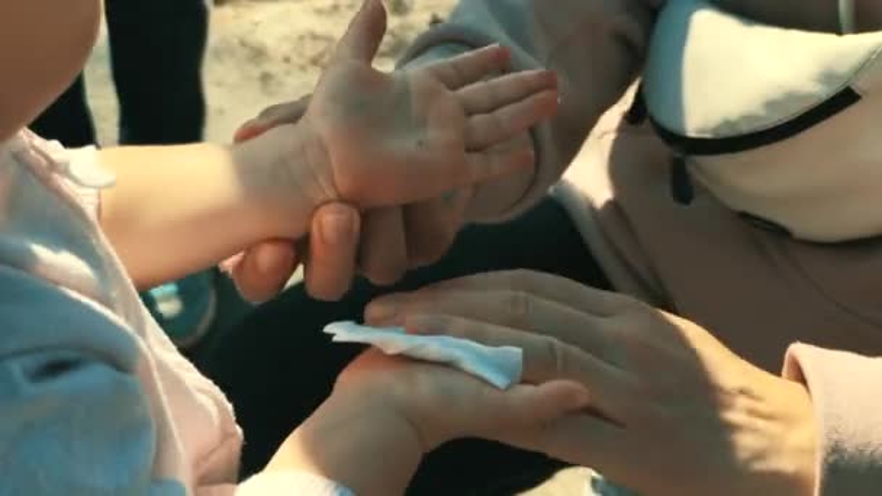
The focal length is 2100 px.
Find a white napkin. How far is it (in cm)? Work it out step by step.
Position in the image: (438, 351)
Endpoints: (325, 327), (522, 370)
Size in the image = sqrt((522 - 325)^2 + (370 - 327)^2) = 202 px
True size: about 8.3 cm
Depth = focal length * true size / size in the image = 2100 * 8.3 / 202 = 86.3 cm
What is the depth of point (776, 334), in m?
0.97
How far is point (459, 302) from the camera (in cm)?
90.1
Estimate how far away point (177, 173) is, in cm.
94.9
